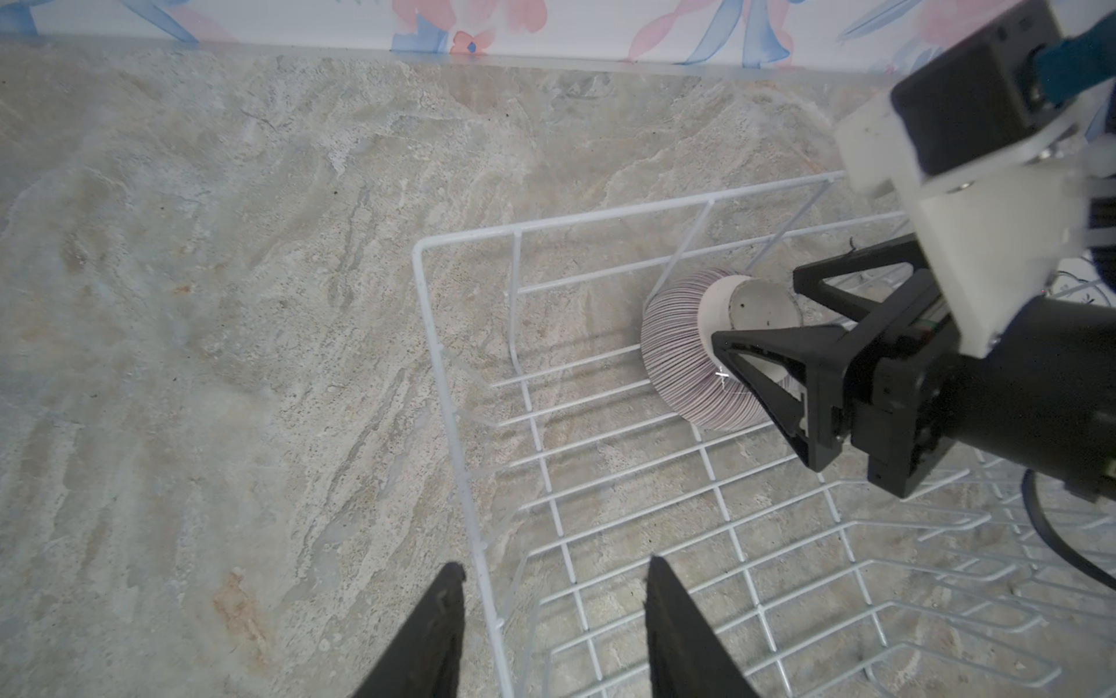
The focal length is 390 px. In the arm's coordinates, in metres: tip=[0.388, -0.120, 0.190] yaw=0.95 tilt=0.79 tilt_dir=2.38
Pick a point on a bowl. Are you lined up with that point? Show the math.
Bowl: at (682, 338)
Spot straight below the gripper: (508, 527)
Error right in the picture: about 0.102 m
Error up in the picture: about 0.106 m
Picture right, in the arm's axes = (cos(yaw), sin(yaw)) = (cos(0.95), sin(0.95)) = (0.582, 0.813)
Picture up, in the arm's axes = (-sin(yaw), cos(yaw)) = (-0.813, 0.582)
Move = error right * picture right + error up * picture up = 0.102 * (0.582, 0.813) + 0.106 * (-0.813, 0.582) = (-0.027, 0.145) m
Goal = tip + move = (0.388, -0.120) + (-0.027, 0.145) = (0.361, 0.025) m
Distance to move = sqrt((-0.027)^2 + 0.145^2) = 0.147 m
Lined up (within 0.02 m)? 0.147 >= 0.02, so no
